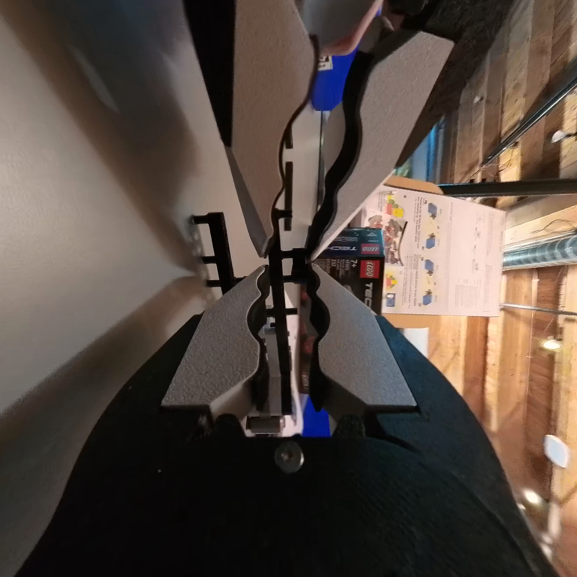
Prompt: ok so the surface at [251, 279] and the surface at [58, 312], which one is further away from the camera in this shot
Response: the surface at [251, 279]

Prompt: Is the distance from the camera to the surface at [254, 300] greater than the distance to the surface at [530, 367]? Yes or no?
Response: no

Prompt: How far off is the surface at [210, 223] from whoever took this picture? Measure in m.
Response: 0.136 metres

